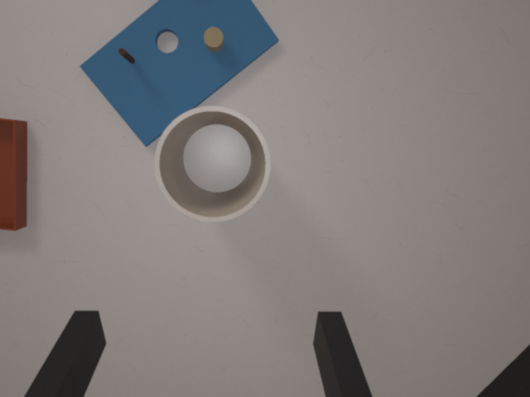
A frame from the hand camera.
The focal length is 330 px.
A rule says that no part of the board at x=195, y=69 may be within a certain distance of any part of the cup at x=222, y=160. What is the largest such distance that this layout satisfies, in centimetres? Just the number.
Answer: 1.9
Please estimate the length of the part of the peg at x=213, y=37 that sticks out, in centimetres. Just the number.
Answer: 2.0
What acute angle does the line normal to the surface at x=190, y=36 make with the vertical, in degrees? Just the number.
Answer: 0
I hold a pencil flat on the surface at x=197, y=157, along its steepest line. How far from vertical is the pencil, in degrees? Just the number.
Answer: 90
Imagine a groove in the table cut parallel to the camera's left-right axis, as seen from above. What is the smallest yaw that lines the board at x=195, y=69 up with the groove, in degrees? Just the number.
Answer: 37
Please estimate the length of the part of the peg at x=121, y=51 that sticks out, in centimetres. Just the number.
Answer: 3.8
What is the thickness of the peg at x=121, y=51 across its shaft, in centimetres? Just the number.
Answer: 0.7
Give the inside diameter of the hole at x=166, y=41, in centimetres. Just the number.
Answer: 2.6
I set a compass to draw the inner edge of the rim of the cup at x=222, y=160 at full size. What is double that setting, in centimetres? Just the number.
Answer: 8.8
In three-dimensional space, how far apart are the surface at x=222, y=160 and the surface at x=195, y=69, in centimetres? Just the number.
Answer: 11.0
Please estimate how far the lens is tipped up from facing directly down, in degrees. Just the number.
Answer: 11
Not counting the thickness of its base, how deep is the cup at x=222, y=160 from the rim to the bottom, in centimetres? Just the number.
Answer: 13.3
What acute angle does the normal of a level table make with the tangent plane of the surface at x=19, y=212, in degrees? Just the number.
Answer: 2
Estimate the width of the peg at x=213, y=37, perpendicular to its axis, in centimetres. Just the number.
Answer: 2.1
